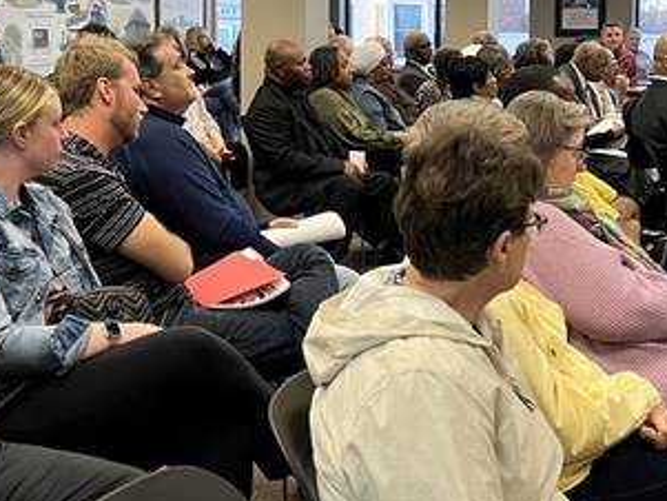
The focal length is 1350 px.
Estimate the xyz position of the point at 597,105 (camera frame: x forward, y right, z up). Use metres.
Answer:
(7.86, 1.56, 0.86)

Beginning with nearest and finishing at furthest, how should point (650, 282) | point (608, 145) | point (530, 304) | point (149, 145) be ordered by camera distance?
point (530, 304) → point (650, 282) → point (149, 145) → point (608, 145)

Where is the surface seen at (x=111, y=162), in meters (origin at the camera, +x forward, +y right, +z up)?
(3.47, -0.55, 0.22)

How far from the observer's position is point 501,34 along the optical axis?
15.8m

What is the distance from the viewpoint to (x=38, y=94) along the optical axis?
2.78m

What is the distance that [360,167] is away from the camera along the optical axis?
633 cm

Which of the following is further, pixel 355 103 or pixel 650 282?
pixel 355 103

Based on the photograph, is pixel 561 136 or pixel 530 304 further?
pixel 561 136

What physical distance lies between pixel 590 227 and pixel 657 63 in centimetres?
295

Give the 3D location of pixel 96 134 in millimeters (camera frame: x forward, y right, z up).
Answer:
(3380, -579, 288)

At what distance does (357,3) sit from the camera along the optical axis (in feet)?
55.3

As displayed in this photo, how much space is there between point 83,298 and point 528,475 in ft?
4.52

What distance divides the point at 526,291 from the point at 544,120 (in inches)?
27.2

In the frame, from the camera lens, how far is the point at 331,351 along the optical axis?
67.7 inches

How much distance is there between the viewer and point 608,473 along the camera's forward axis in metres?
2.28

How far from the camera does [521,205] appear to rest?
1799 millimetres

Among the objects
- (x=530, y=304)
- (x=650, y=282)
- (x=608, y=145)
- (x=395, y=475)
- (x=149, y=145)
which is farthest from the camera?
(x=608, y=145)

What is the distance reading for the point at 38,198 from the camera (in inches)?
115

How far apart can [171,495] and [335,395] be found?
0.23m

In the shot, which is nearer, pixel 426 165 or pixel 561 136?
pixel 426 165

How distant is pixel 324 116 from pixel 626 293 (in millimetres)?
4014

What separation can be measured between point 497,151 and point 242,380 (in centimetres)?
109

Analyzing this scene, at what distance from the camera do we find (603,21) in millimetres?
15142
